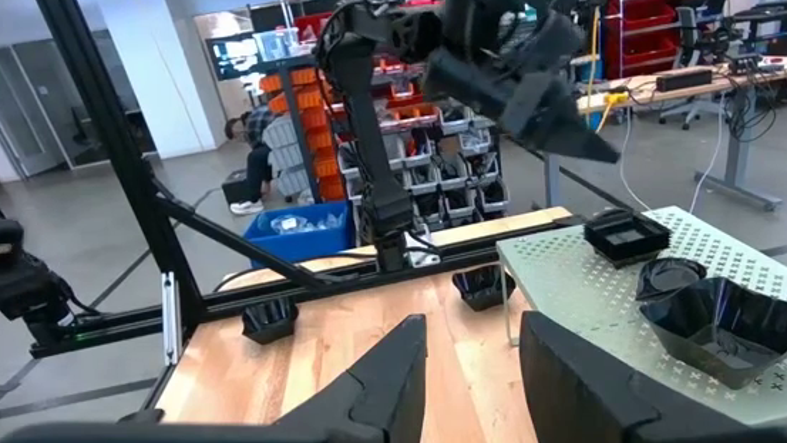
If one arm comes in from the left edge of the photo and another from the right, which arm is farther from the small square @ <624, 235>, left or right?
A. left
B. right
A
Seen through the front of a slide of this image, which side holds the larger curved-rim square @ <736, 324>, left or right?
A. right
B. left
A
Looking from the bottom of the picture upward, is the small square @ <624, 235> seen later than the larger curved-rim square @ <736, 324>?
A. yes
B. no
A
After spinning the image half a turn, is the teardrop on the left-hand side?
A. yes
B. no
A
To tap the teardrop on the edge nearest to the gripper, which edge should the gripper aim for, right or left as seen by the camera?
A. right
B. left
B
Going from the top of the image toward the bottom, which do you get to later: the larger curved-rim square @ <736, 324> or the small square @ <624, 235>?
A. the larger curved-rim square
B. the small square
A
